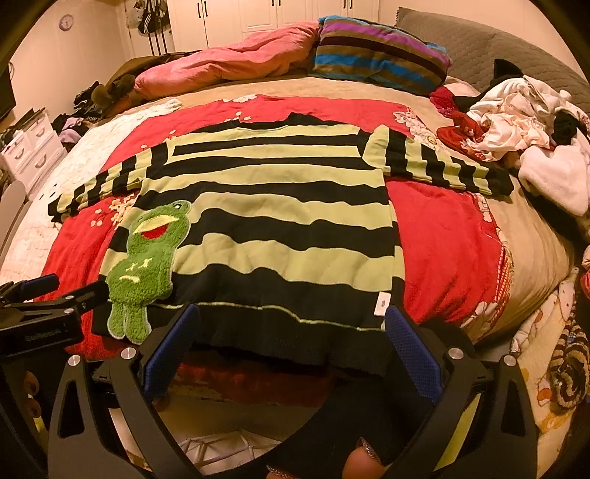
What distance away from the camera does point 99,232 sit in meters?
0.297

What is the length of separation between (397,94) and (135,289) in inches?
40.67

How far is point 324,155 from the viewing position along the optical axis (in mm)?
380

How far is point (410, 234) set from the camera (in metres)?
0.268

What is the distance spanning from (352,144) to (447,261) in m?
0.280

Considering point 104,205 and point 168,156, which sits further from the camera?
point 168,156

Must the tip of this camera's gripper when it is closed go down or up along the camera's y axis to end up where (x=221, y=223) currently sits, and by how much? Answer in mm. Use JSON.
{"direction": "up", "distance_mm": 58}

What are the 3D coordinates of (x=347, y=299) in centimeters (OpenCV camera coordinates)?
(5.4, 5.8, 21.8)

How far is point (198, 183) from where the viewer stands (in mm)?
339

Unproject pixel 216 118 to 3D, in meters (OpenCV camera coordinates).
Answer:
(-0.206, -0.330, 0.515)

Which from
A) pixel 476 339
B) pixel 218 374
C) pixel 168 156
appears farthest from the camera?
pixel 168 156

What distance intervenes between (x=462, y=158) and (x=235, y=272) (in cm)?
57.9

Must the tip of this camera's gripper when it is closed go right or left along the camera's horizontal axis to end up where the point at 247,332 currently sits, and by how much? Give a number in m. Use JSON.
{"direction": "left", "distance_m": 0.045}

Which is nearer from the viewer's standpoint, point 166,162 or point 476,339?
point 476,339

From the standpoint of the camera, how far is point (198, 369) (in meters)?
0.207

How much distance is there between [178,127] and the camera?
0.506 metres

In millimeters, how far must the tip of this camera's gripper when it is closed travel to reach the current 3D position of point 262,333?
92

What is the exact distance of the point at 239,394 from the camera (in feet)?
0.795

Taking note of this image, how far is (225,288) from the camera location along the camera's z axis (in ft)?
0.722

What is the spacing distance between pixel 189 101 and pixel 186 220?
71.2 cm

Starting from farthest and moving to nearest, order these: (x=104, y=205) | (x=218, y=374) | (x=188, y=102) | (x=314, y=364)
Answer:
1. (x=188, y=102)
2. (x=104, y=205)
3. (x=218, y=374)
4. (x=314, y=364)

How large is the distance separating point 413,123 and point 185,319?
65.6 cm

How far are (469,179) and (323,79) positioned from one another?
0.762 meters

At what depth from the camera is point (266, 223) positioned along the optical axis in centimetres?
28.0

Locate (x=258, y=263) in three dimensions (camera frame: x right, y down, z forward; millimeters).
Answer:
(-37, 23, 239)

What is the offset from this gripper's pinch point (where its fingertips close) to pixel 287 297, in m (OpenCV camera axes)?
(-0.007, 0.018, 0.088)

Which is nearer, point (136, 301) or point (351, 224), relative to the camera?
point (136, 301)
